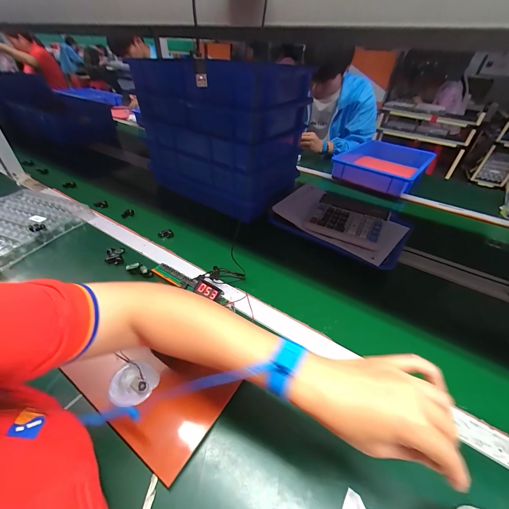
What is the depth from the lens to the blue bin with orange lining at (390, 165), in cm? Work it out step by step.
Edges: (333, 157), (420, 175)
Real span parallel to the image plane ≈ 36.1 cm
Span in the image = √((420 - 333)² + (175 - 157)²) = 89 px
Focal length ≈ 250 px
Distance = focal length × real span / span in the image = 250 × 36.1 / 89 = 101.4 cm
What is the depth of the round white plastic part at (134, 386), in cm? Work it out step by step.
Edges: (112, 404), (151, 366)
Real span parallel to the image plane ≈ 7.7 cm
Span in the image = √((151 - 112)² + (404 - 366)²) = 54 px
Distance = focal length × real span / span in the image = 250 × 7.7 / 54 = 35.6 cm
